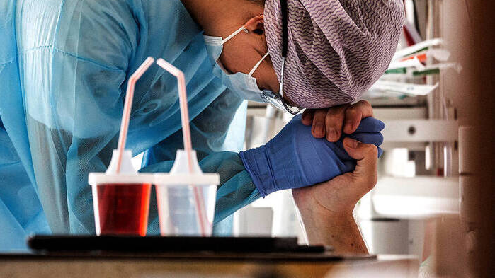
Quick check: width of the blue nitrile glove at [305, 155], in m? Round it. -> Around 0.1 m across.
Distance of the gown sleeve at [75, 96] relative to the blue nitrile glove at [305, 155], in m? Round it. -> About 0.4 m, straight-line.
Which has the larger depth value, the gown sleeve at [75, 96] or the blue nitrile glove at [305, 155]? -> It would be the blue nitrile glove.
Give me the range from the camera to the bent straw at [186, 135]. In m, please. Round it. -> It's roughly 1.1 m from the lens.
